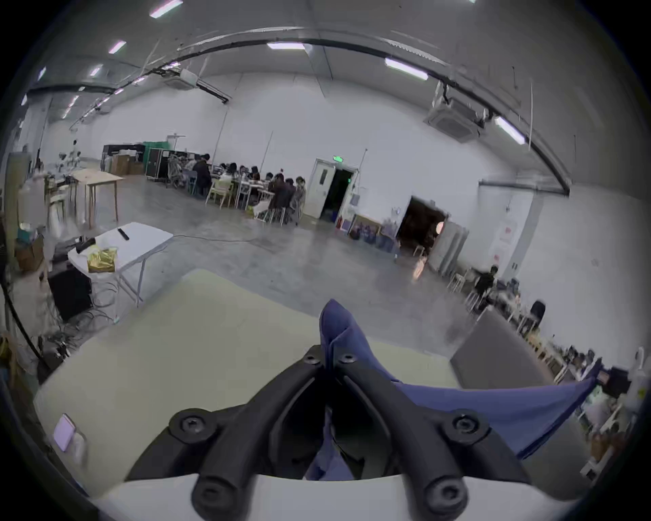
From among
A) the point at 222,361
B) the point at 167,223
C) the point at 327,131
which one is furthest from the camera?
the point at 327,131

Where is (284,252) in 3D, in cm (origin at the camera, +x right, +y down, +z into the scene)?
(-71.6, -15.0, 333.3)

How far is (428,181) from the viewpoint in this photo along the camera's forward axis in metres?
5.82

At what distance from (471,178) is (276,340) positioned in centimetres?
803.3

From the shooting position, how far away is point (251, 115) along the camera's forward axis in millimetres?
5733

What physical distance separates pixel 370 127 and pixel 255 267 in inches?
238.77

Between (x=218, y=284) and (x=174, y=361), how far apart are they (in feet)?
2.10

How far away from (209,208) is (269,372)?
4.62 m

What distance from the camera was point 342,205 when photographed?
21.334ft

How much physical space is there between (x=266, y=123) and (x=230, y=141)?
165.7cm

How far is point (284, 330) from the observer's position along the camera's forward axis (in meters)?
1.01

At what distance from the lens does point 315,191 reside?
6616 millimetres

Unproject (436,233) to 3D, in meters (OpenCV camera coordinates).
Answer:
(4.363, -1.076, 6.808)

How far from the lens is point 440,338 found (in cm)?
241.5

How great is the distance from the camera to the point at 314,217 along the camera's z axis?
22.846 feet

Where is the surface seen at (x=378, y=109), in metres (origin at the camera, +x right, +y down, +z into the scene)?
(1.810, -5.250, 5.186)

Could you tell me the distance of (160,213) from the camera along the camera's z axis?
2.93m

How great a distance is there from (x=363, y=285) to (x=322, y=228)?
10.258ft

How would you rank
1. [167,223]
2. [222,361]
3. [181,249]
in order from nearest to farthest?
[222,361], [181,249], [167,223]

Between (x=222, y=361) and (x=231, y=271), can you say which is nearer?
(x=222, y=361)

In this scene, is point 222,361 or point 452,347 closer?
point 222,361

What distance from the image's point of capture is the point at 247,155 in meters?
6.33
